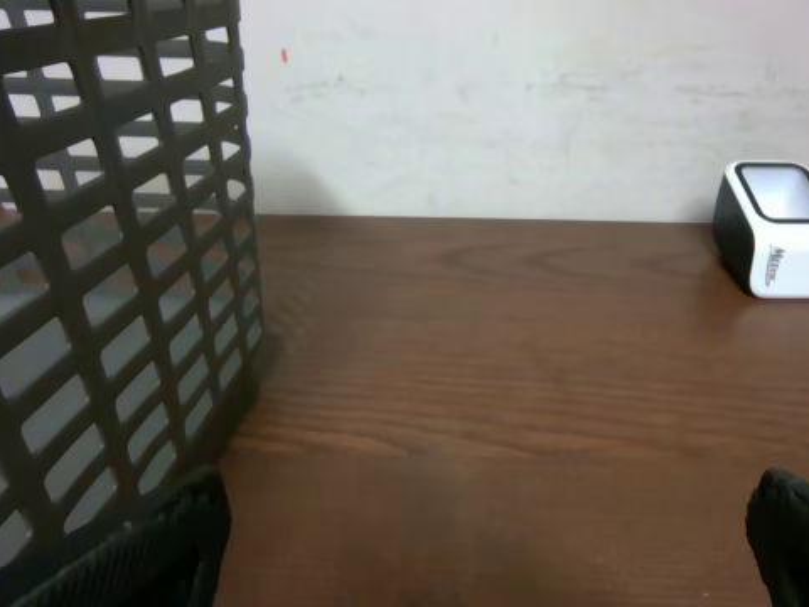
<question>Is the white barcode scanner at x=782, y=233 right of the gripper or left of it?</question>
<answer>right</answer>
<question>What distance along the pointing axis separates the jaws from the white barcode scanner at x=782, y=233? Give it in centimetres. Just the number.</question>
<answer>35.2</answer>
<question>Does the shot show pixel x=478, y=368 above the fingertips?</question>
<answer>yes</answer>
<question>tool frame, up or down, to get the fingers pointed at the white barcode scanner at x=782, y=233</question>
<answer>down</answer>
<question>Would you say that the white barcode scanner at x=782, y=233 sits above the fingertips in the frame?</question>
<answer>yes</answer>
